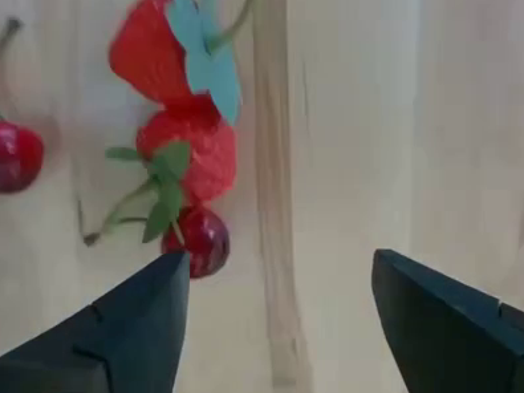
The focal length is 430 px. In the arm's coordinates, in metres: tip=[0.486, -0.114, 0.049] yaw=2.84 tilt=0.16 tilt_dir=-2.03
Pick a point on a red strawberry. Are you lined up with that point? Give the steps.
Red strawberry: pixel (145, 51)
Where the gripper would land: (277, 219)
Offset right in the image ≈ -0.041 m
Offset up in the image ≈ 0.056 m
Image right, in the arm's axes = (cos(yaw), sin(yaw)) = (cos(2.84), sin(2.84)) = (-0.955, 0.297)
Image up, in the arm's axes = (-sin(yaw), cos(yaw)) = (-0.297, -0.955)
Move = offset right × image right + offset up × image up = -0.041 × (-0.955, 0.297) + 0.056 × (-0.297, -0.955) = (0.023, -0.066) m
New position = tip + move = (0.486, -0.114) + (0.023, -0.066) = (0.509, -0.180) m
Length of the move = √(0.023² + (-0.066)²) = 0.070 m
Lined up (within 0.02 m)? 0.070 ≥ 0.02, so no
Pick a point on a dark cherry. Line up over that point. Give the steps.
Dark cherry: pixel (204, 230)
Where the gripper would land: (277, 219)
Offset right in the image ≈ -0.024 m
Offset up in the image ≈ 0.001 m
Image right, in the arm's axes = (cos(yaw), sin(yaw)) = (cos(2.84), sin(2.84)) = (-0.955, 0.297)
Image up, in the arm's axes = (-sin(yaw), cos(yaw)) = (-0.297, -0.955)
Move = offset right × image right + offset up × image up = -0.024 × (-0.955, 0.297) + 0.001 × (-0.297, -0.955) = (0.023, -0.008) m
New position = tip + move = (0.486, -0.114) + (0.023, -0.008) = (0.509, -0.122) m
Length of the move = √(0.023² + (-0.008)²) = 0.024 m
Lined up before the move (within 0.02 m)? 0.024 ≥ 0.02, so no
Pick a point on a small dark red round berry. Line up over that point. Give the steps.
Small dark red round berry: pixel (4, 146)
Where the gripper would land: (277, 219)
Offset right in the image ≈ -0.083 m
Offset up in the image ≈ 0.029 m
Image right, in the arm's axes = (cos(yaw), sin(yaw)) = (cos(2.84), sin(2.84)) = (-0.955, 0.297)
Image up, in the arm's axes = (-sin(yaw), cos(yaw)) = (-0.297, -0.955)
Move = offset right × image right + offset up × image up = -0.083 × (-0.955, 0.297) + 0.029 × (-0.297, -0.955) = (0.071, -0.052) m
New position = tip + move = (0.486, -0.114) + (0.071, -0.052) = (0.557, -0.166) m
Length of the move = √(0.071² + (-0.052)²) = 0.088 m
Lined up before the move (within 0.02 m)? 0.088 ≥ 0.02, so no
